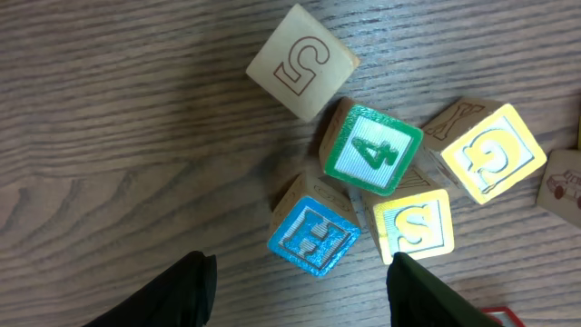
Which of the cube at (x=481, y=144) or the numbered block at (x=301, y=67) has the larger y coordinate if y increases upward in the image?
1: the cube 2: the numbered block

2

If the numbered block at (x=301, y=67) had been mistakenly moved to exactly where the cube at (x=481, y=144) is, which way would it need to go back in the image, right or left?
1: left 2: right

1

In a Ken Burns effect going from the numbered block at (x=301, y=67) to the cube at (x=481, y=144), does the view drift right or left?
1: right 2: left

1

